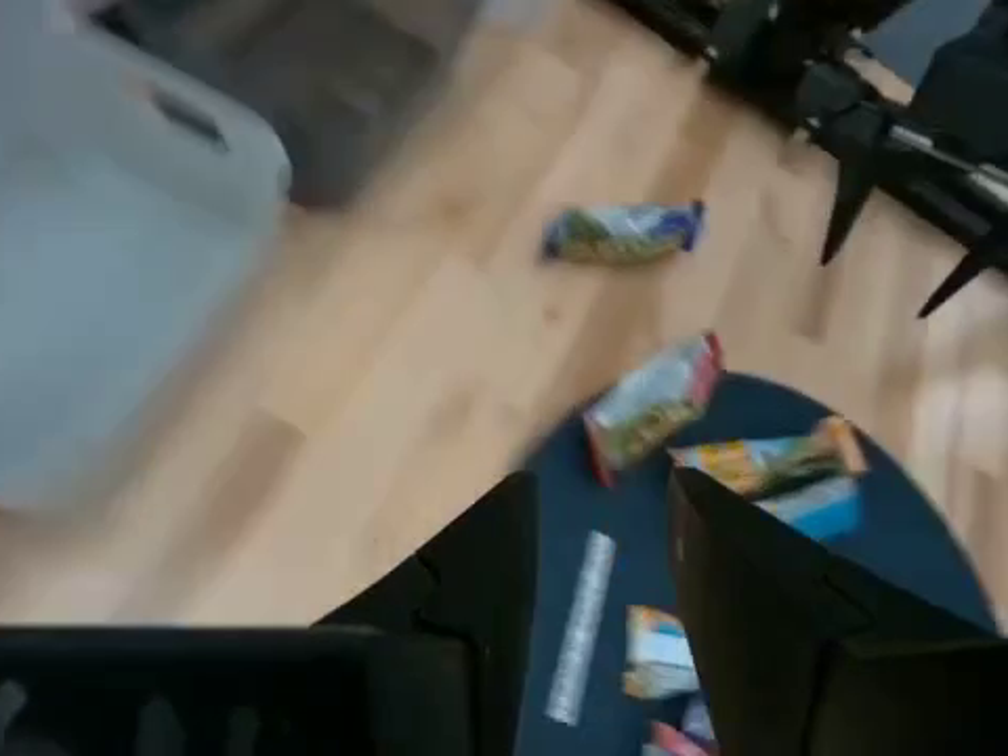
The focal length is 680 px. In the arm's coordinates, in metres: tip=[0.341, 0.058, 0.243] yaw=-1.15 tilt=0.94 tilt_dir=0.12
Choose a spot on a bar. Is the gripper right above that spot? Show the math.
Bar: at (652, 406)
Spot straight below the gripper: (363, 680)
Offset right in the image ≈ 0.141 m
Offset up in the image ≈ 0.153 m
Image right, in the arm's axes = (cos(yaw), sin(yaw)) = (cos(-1.15), sin(-1.15)) = (0.408, -0.913)
Image up, in the arm's axes = (-sin(yaw), cos(yaw)) = (0.913, 0.408)
Move = offset right × image right + offset up × image up = 0.141 × (0.408, -0.913) + 0.153 × (0.913, 0.408) = (0.197, -0.066) m
New position = tip + move = (0.341, 0.058) + (0.197, -0.066) = (0.538, -0.008) m
Length of the move = √(0.197² + (-0.066)²) = 0.208 m
Lined up (within 0.02 m)? 0.208 ≥ 0.02, so no
